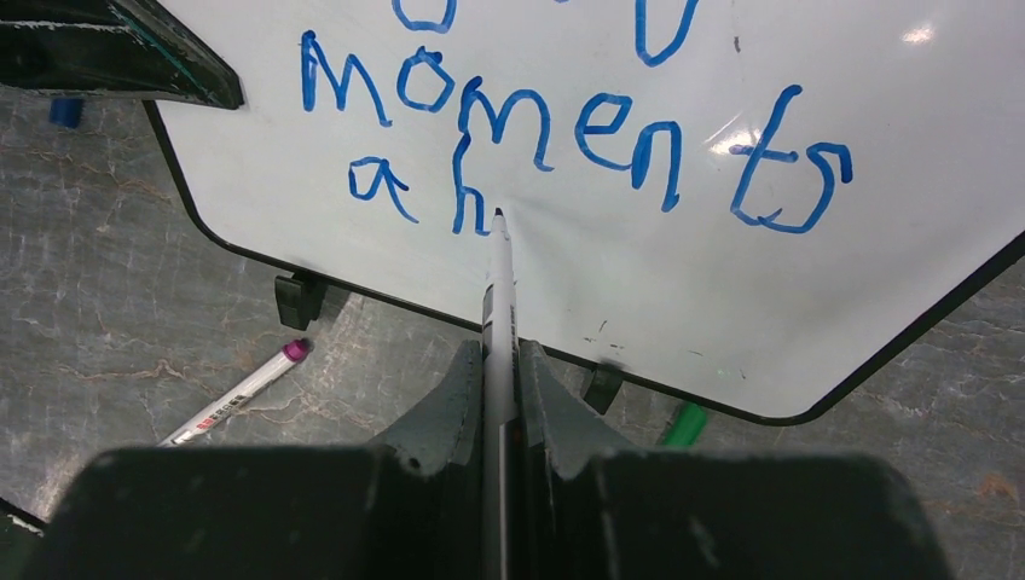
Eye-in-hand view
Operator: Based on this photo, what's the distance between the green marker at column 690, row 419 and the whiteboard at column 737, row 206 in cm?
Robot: ~13.0 centimetres.
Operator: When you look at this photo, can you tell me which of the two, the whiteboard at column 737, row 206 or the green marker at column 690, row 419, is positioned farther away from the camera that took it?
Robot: The green marker.
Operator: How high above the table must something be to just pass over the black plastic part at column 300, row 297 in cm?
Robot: ~3.7 centimetres.
